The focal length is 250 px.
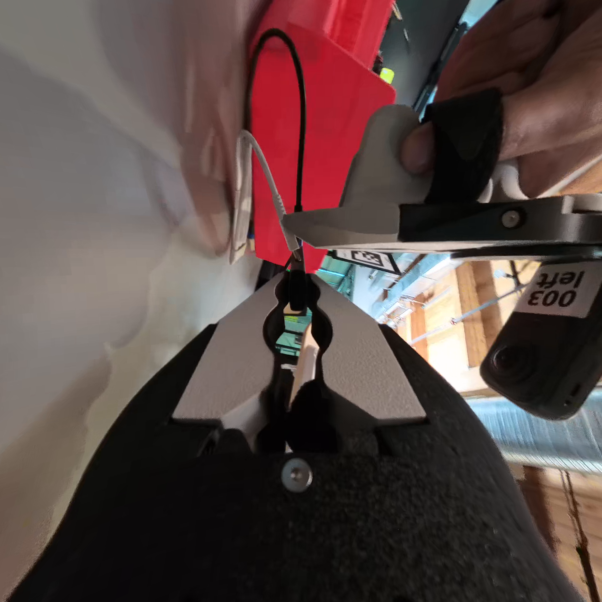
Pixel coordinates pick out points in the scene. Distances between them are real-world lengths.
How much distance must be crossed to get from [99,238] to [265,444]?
0.151m

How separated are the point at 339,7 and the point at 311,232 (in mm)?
323

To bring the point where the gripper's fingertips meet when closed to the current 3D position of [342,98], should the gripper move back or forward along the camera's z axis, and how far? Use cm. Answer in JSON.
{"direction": "forward", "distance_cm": 2.3}

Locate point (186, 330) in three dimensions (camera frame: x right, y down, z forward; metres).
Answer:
(-0.081, 0.020, 0.178)

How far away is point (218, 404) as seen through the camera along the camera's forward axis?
6.7 centimetres

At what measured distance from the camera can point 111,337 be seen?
97 millimetres

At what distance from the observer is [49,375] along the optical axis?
0.073m

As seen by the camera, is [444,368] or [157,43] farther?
[444,368]

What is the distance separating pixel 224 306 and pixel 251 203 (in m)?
0.126

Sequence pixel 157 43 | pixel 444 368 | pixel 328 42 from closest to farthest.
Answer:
pixel 157 43 < pixel 328 42 < pixel 444 368

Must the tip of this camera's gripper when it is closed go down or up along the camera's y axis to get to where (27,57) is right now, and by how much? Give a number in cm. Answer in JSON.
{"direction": "up", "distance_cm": 3.3}

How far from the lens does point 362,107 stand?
176mm

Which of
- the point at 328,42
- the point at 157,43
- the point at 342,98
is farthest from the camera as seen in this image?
the point at 342,98

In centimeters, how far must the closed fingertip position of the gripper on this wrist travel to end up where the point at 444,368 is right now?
456.7

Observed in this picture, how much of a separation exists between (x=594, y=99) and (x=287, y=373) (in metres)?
0.408

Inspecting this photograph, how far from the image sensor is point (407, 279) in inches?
177.41

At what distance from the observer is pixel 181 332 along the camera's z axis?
0.169 m

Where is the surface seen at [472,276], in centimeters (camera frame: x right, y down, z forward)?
(258.5, -37.0, 379.7)

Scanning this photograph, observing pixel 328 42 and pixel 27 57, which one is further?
pixel 328 42

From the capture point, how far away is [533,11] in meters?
0.099

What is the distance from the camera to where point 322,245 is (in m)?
0.123

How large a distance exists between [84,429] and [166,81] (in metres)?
0.133

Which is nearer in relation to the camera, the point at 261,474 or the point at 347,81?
the point at 261,474

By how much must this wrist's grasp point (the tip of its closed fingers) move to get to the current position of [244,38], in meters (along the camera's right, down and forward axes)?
(-0.036, -0.152, 0.009)

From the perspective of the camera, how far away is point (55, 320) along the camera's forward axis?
0.071m

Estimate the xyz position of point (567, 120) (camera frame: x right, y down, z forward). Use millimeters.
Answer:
(93, -63, 88)

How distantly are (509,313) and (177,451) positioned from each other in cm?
395.3
